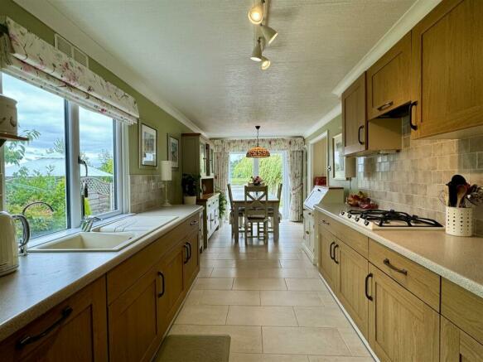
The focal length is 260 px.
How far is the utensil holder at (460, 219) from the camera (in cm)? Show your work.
Opposite edges: (458, 207), (458, 236)
True span ≈ 16.5 cm
Span in pixels = 236 - 207 = 29 px
Depth = focal length * true span / span in pixels = 260 * 16.5 / 29 = 147.9 cm
